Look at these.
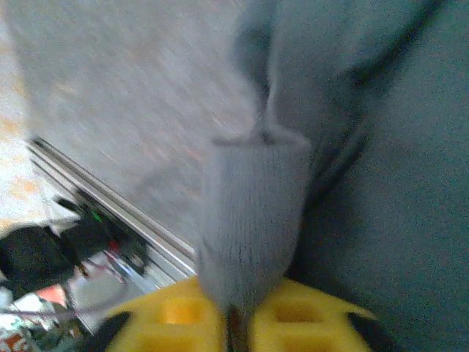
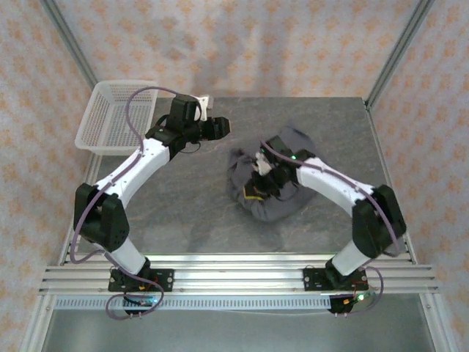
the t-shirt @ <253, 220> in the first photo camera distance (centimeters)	6.6
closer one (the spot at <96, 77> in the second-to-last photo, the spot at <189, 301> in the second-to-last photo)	spot at <189, 301> in the second-to-last photo
